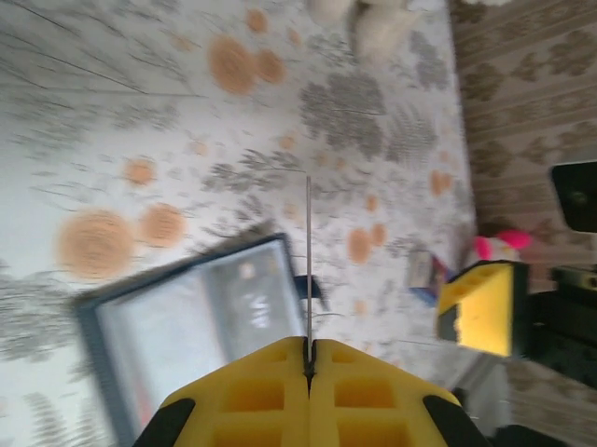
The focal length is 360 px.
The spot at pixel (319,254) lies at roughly three hundred fifty-four millimetres from the camera.
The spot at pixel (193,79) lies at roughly two hundred sixty-eight millimetres from the camera.
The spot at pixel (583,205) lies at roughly one hundred ninety-four millimetres from the camera.
